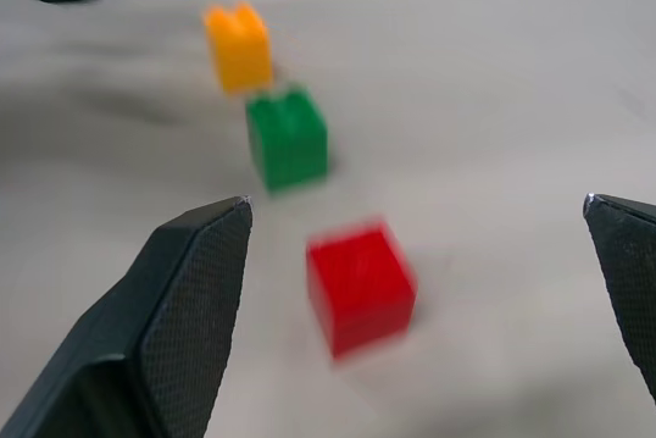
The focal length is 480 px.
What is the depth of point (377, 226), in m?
0.187
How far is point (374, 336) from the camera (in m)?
0.181
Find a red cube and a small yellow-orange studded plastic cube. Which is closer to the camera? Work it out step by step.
Red cube: pixel (361, 278), depth ~ 17.0 cm
Small yellow-orange studded plastic cube: pixel (237, 33), depth ~ 27.2 cm
Comparison: 17.0 < 27.2
Closer to the camera: red cube
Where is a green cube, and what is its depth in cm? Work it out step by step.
Location: (288, 131)
Endpoints: (280, 95), (297, 183)
Apparent span = sqrt((297 - 280)**2 + (183 - 95)**2) = 90 px
Real span ~ 4.4 cm
Depth = focal length * real span / apparent span = 480 * 4.4 / 90 = 23.5 cm
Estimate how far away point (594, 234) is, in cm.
10.0
